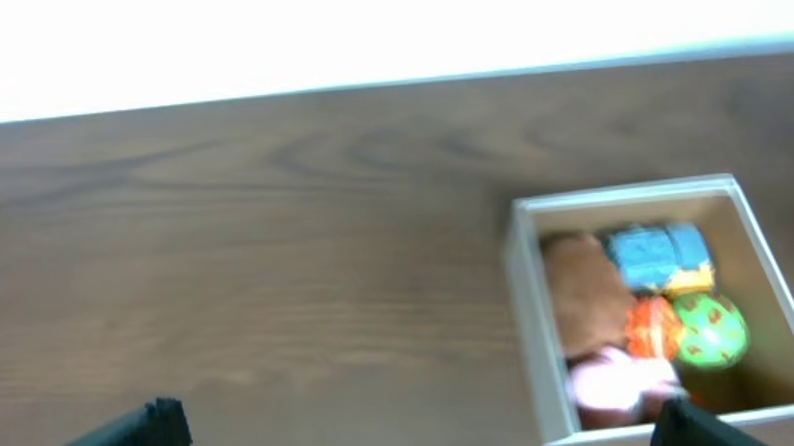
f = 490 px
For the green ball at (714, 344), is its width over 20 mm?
yes

